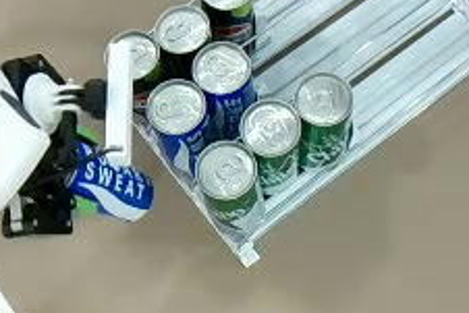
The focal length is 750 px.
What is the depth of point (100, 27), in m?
0.819
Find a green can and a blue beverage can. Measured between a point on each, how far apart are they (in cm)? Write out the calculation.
Green can: at (227, 168), depth ≈ 61.7 cm
Blue beverage can: at (175, 106), depth ≈ 63.3 cm
Gap across the image ≈ 7.1 cm
Depth gap = 63.3 − 61.7 = 1.6 cm
Distance = √(gap across the image² + depth gap²) = √(7.1² + 1.6²) = 7.3 cm
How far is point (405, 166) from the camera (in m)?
0.763
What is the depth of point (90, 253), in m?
0.740
